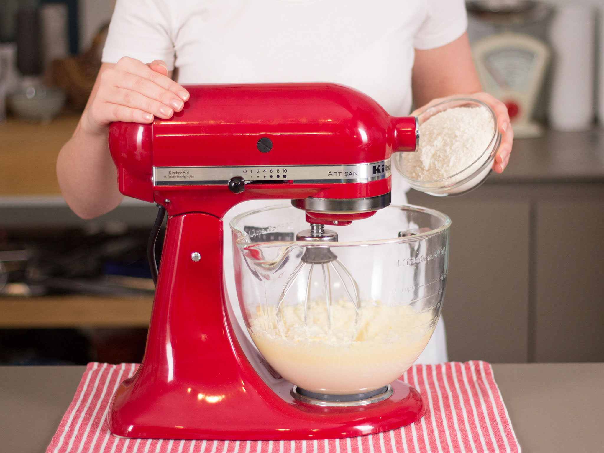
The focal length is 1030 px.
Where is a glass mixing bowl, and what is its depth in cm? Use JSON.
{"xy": [335, 304], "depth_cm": 103.9}
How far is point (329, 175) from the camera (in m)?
1.00
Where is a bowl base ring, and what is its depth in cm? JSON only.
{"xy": [341, 398], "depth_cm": 104.8}
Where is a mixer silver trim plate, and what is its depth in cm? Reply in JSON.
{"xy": [272, 173], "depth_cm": 100.3}
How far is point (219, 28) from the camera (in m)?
1.33
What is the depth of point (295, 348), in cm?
101.2
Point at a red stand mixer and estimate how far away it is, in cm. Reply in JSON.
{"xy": [191, 284], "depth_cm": 104.6}
